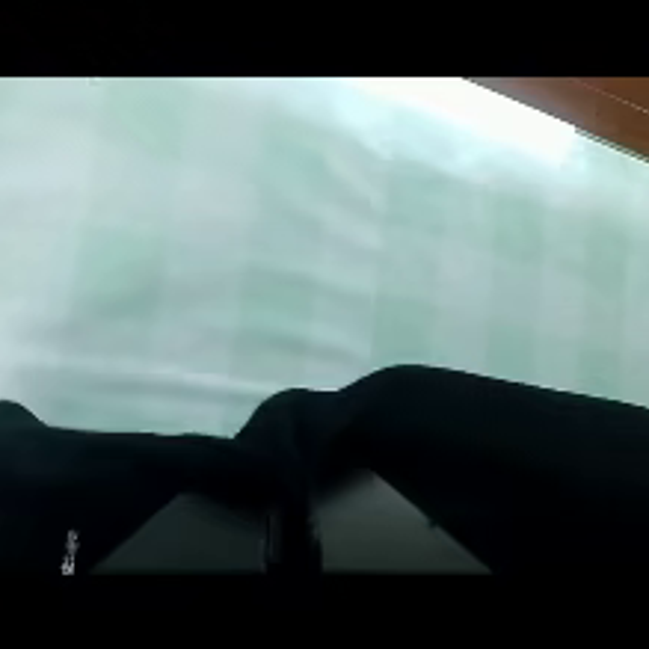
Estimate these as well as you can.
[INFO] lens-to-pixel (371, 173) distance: 15.4 inches.
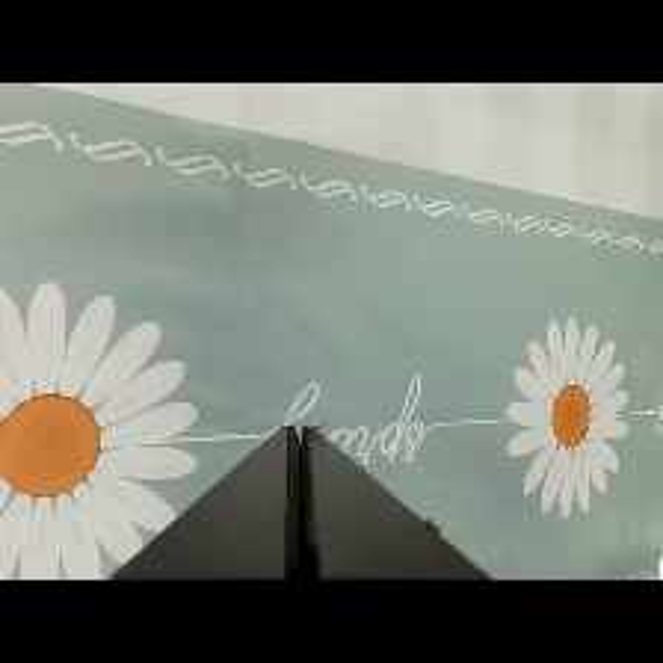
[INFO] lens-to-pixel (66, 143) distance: 10.5 inches.
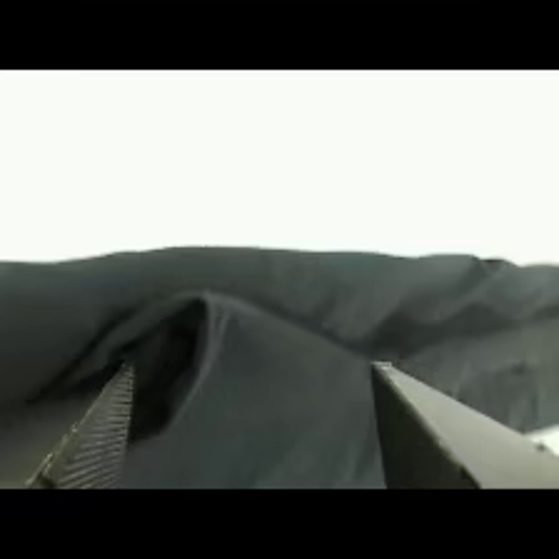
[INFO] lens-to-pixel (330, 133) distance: 10.4 inches.
